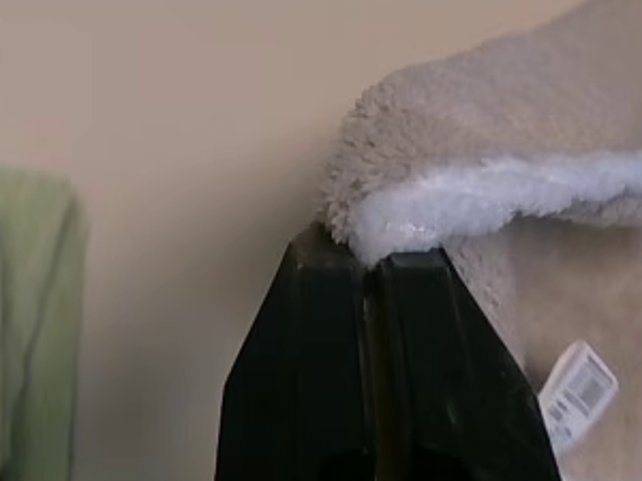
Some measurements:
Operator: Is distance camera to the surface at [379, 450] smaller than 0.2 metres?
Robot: yes
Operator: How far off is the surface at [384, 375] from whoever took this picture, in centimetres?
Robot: approx. 8.9 centimetres
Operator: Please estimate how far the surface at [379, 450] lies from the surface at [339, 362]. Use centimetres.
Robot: approx. 1.0 centimetres
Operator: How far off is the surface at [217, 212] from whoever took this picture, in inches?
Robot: approx. 11.2 inches
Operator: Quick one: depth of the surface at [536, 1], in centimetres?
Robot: approx. 34.4 centimetres
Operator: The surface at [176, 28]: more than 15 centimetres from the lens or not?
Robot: yes
